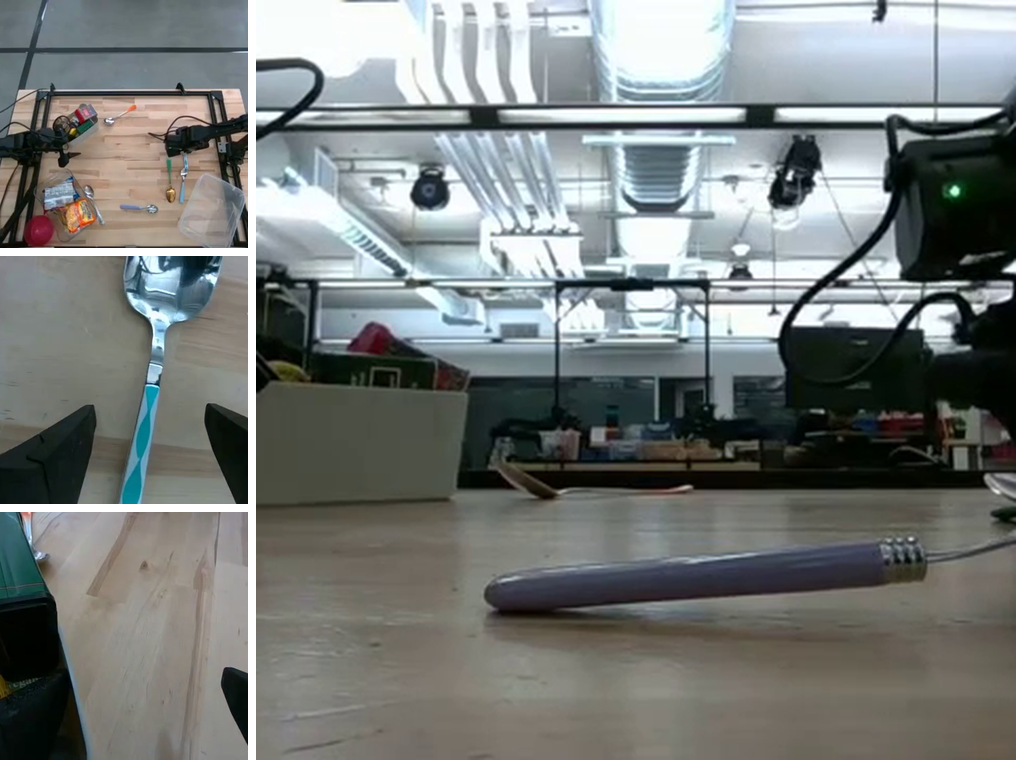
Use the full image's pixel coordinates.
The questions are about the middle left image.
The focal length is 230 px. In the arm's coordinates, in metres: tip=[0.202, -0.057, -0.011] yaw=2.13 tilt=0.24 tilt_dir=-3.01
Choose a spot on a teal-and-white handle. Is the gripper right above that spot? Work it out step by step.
Teal-and-white handle: at (144, 436)
Going straight down, the gripper lands at: (154, 417)
Error right in the image ≈ -0.004 m
Error up in the image ≈ -0.009 m
Image right, in the arm's axes = (cos(yaw), sin(yaw)) = (cos(2.13), sin(2.13)) = (-0.531, 0.848)
Image up, in the arm's axes = (-sin(yaw), cos(yaw)) = (-0.848, -0.531)
Move = error right · image right + error up · image up = -0.004 · (-0.531, 0.848) + (-0.009) · (-0.848, -0.531) = (0.010, 0.001) m
Goal = tip + move = (0.202, -0.057) + (0.010, 0.001) = (0.212, -0.056) m
Length of the move = √(0.010² + 0.001²) = 0.010 m
Lined up (within 0.02 m)? 0.010 < 0.02, so yes
